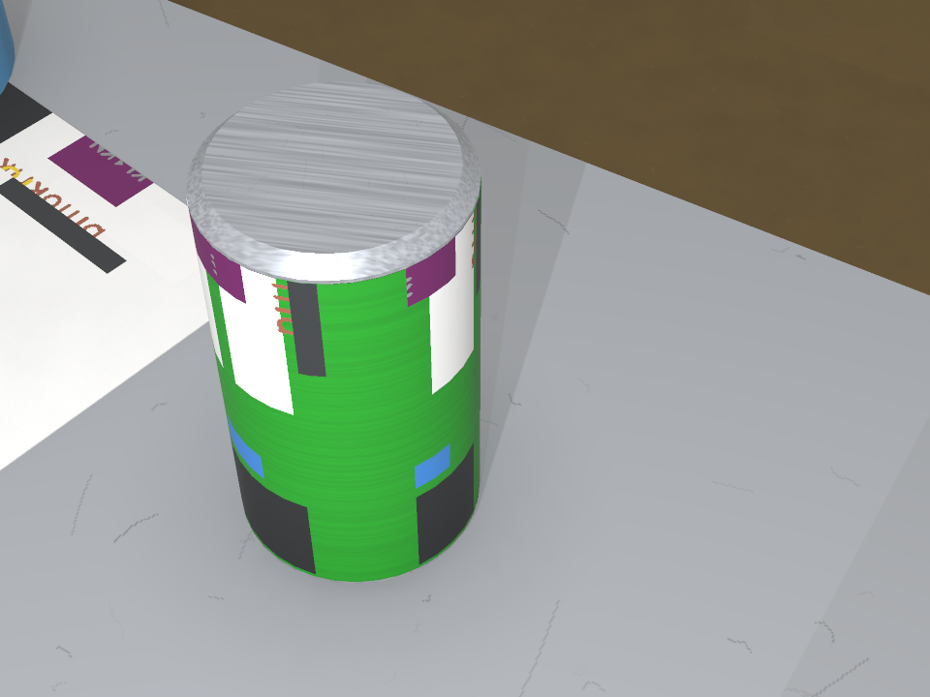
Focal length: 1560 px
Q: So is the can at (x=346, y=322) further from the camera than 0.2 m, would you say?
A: Yes.
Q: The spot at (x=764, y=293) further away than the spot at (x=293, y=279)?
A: Yes.
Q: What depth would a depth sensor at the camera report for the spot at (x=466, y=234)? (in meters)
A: 0.34 m.
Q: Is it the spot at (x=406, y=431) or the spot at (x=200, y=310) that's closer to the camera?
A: The spot at (x=406, y=431).
